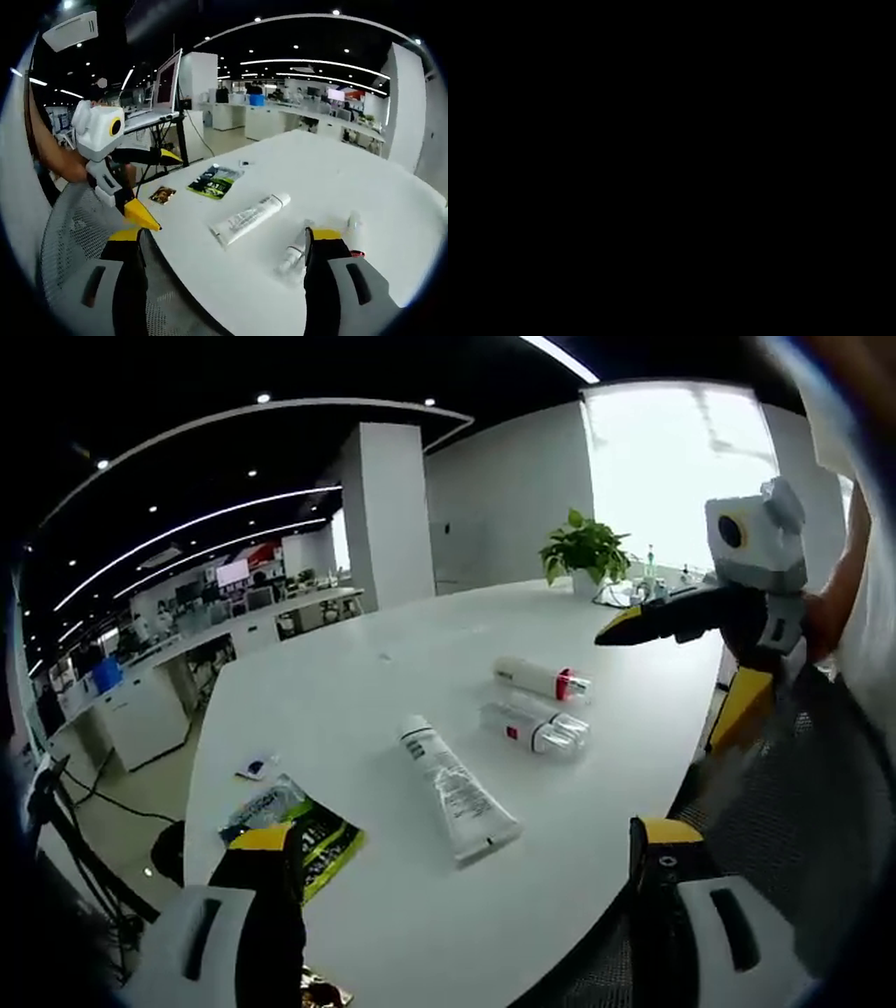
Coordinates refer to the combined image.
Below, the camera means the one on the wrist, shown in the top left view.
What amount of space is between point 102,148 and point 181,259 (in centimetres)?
21.6

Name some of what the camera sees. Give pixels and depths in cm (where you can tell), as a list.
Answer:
- small brown packet (162, 194): 37.7 cm
- green packet (215, 180): 43.1 cm
- tube (248, 218): 27.6 cm
- mesh chair (77, 231)

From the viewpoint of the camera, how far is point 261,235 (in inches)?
10.07

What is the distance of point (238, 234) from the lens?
10.12 inches

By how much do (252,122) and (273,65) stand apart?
3639 millimetres

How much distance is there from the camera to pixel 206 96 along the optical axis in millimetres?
4096

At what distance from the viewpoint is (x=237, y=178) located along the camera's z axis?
44.6 centimetres

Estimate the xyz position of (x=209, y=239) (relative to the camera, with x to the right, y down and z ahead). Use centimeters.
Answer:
(-2.9, 14.0, 25.5)

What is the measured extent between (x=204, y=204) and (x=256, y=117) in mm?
2836

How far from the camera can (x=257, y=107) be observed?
2809 mm

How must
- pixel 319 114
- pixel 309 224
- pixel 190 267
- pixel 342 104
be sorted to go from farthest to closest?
1. pixel 342 104
2. pixel 319 114
3. pixel 309 224
4. pixel 190 267

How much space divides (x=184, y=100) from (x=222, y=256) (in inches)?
191.24

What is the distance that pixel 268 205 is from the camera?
0.297 metres

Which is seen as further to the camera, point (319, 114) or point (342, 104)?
point (342, 104)

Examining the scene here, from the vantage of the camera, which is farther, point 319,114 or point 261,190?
point 319,114

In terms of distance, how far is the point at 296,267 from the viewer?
164mm

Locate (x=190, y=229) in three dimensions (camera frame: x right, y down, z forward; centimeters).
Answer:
(-7.1, 13.1, 27.6)

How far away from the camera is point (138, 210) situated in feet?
0.481
